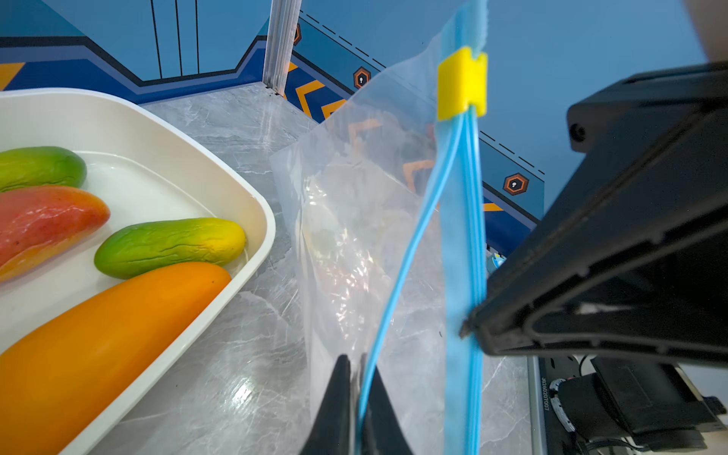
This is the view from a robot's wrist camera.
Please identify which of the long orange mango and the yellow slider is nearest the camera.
the yellow slider

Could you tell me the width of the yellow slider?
about 1.3 cm

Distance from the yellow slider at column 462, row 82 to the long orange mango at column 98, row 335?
about 25.0 cm

